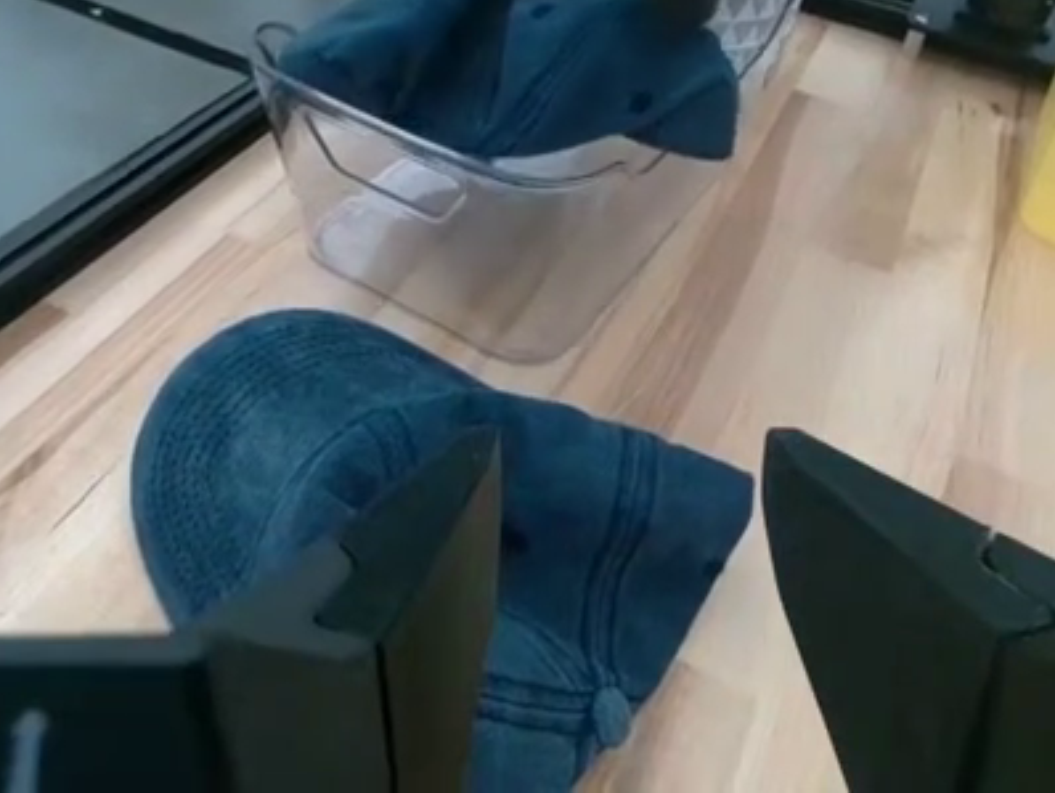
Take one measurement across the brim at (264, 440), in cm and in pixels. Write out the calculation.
True size ≈ 11.7 cm
Endpoints: (144, 557), (381, 329)
Size in pixels = sqrt((381 - 144)^2 + (557 - 329)^2) = 329 px
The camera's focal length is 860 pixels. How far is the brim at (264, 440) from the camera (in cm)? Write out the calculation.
Depth = focal length * true size / size in pixels = 860 * 11.7 / 329 = 30.6 cm
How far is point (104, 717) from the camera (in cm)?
3.5
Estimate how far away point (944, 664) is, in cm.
6.5
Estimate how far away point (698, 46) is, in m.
0.330
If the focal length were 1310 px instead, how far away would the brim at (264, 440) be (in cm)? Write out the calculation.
Depth = focal length * true size / size in pixels = 1310 * 11.7 / 329 = 46.6 cm
